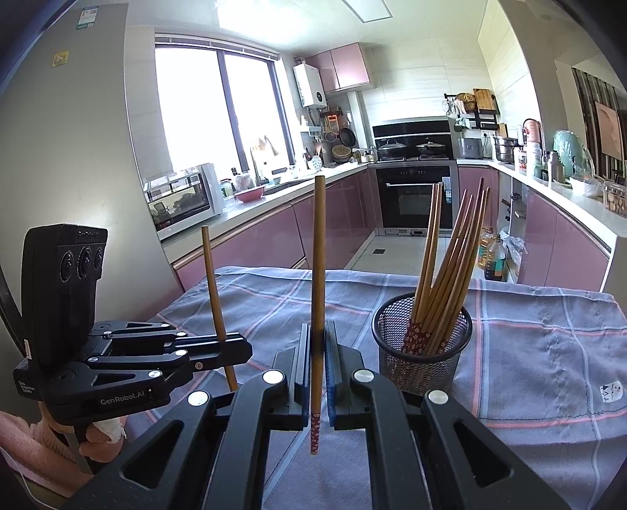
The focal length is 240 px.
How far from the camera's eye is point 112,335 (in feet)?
0.428

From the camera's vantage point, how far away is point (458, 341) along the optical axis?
174mm

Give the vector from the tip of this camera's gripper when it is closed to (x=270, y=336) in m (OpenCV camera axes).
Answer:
(-0.069, 0.064, 0.233)

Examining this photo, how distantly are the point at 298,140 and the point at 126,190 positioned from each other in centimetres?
215.4

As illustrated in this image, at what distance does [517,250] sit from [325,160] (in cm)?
213.6

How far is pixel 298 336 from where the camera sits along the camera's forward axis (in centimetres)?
35.0

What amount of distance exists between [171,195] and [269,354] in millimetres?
840

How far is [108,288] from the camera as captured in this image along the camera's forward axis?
435 millimetres

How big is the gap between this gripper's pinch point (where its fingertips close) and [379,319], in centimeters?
10.2

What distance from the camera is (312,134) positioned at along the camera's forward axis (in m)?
2.291

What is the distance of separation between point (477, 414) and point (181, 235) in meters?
1.031

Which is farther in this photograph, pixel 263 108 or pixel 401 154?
pixel 401 154

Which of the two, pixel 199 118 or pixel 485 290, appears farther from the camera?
pixel 199 118

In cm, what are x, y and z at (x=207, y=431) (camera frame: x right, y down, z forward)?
(-3.3, 4.9, 5.7)

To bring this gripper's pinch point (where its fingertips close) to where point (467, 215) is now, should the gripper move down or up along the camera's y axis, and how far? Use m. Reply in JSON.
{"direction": "up", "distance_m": 0.090}

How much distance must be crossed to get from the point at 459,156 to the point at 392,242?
1.208 meters

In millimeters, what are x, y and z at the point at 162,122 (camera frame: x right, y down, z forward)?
(-907, -893, 1017)

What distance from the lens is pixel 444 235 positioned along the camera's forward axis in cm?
220.8

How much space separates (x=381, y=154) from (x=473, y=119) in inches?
48.53

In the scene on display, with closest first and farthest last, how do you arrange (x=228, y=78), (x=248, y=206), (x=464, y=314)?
(x=464, y=314) < (x=248, y=206) < (x=228, y=78)

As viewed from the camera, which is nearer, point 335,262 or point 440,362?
point 440,362

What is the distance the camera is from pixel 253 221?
1014 millimetres

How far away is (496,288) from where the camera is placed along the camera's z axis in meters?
0.313

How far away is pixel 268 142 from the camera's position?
147.4cm

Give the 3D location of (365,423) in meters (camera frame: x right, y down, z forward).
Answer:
(0.017, 0.050, 0.066)

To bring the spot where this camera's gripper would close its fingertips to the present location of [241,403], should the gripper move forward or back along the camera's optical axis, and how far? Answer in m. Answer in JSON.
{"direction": "back", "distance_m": 0.064}

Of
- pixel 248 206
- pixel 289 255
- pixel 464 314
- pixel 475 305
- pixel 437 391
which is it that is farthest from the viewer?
pixel 289 255
